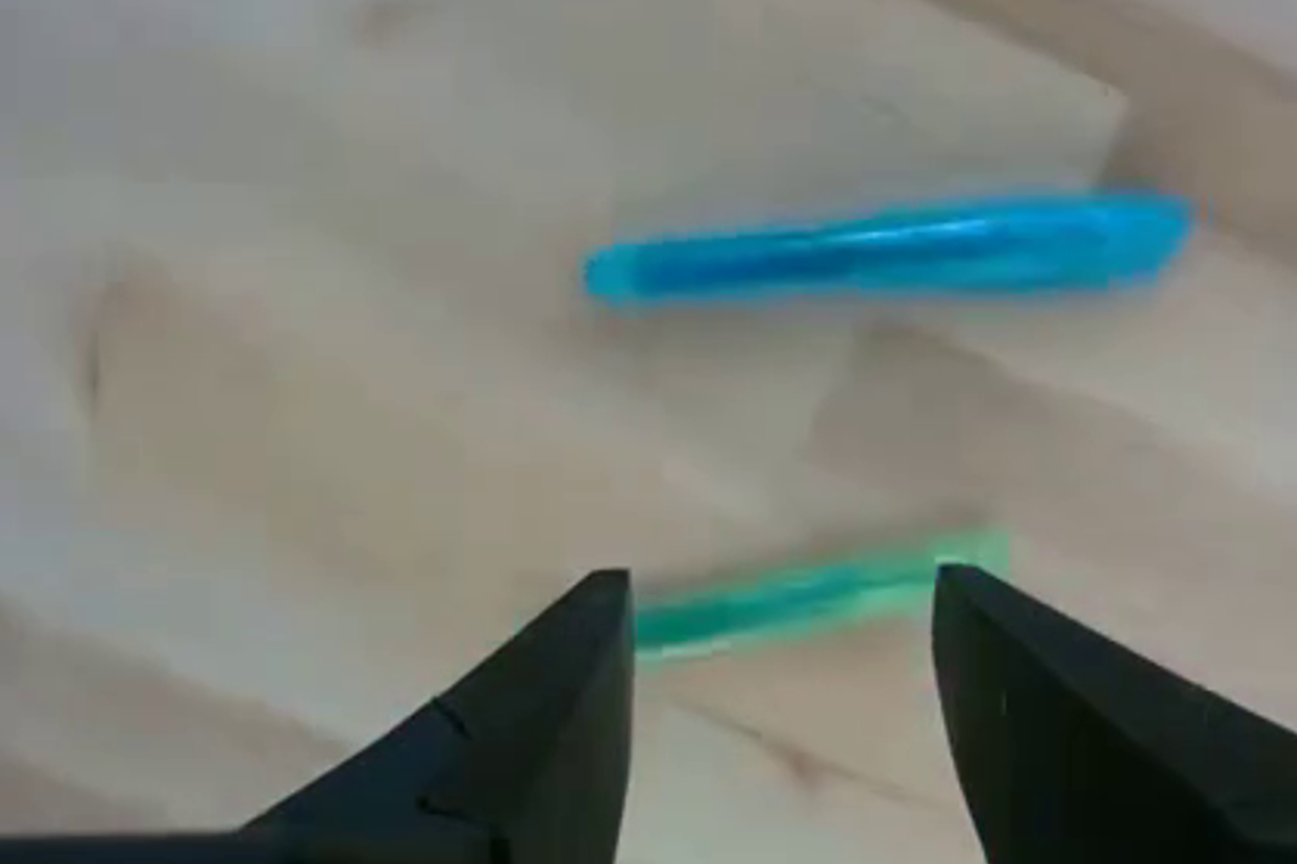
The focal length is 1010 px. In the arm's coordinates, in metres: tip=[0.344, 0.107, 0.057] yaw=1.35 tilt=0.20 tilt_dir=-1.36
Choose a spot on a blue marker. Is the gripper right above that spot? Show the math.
Blue marker: at (883, 249)
Where the gripper would land: (839, 401)
Gap right in the image ≈ 0.005 m
Gap up in the image ≈ 0.026 m
Image right, in the arm's axes = (cos(yaw), sin(yaw)) = (cos(1.35), sin(1.35)) = (0.219, 0.976)
Image up, in the arm's axes = (-sin(yaw), cos(yaw)) = (-0.976, 0.219)
Move = gap right × image right + gap up × image up = 0.005 × (0.219, 0.976) + 0.026 × (-0.976, 0.219) = (-0.024, 0.011) m
Goal = tip + move = (0.344, 0.107) + (-0.024, 0.011) = (0.320, 0.118) m
Distance to move = √((-0.024)² + 0.011²) = 0.026 m
Lined up (within 0.02 m)? 0.026 ≥ 0.02, so no
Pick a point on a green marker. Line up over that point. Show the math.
Green marker: at (812, 602)
Where the gripper would land: (839, 401)
Gap right in the image ≈ -0.003 m
Gap up in the image ≈ -0.037 m
Image right, in the arm's axes = (cos(yaw), sin(yaw)) = (cos(1.35), sin(1.35)) = (0.219, 0.976)
Image up, in the arm's axes = (-sin(yaw), cos(yaw)) = (-0.976, 0.219)
Move = gap right × image right + gap up × image up = -0.003 × (0.219, 0.976) + (-0.037) × (-0.976, 0.219) = (0.035, -0.011) m
Goal = tip + move = (0.344, 0.107) + (0.035, -0.011) = (0.379, 0.096) m
Distance to move = √(0.035² + (-0.011)²) = 0.037 m
Lined up already (within 0.02 m)? 0.037 ≥ 0.02, so no
